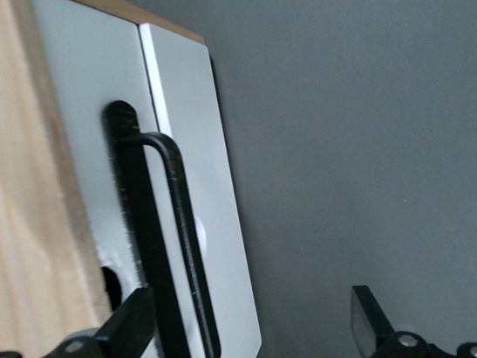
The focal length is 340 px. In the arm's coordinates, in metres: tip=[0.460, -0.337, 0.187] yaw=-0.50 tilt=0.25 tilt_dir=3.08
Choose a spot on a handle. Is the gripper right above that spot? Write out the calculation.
Handle: pixel (127, 141)
Spot straight below the gripper: (306, 204)
Offset right in the image: about -0.083 m
Offset up in the image: about 0.079 m
Image right, in the arm's axes = (cos(yaw), sin(yaw)) = (cos(-0.50), sin(-0.50)) = (0.878, -0.479)
Image up, in the arm's axes = (-sin(yaw), cos(yaw)) = (0.479, 0.878)
Move = offset right * image right + offset up * image up = -0.083 * (0.878, -0.479) + 0.079 * (0.479, 0.878) = (-0.035, 0.109) m
New position = tip + move = (0.460, -0.337) + (-0.035, 0.109) = (0.425, -0.228) m
Length of the move = sqrt((-0.035)^2 + 0.109^2) = 0.114 m
Lined up (within 0.02 m)? 0.114 >= 0.02, so no
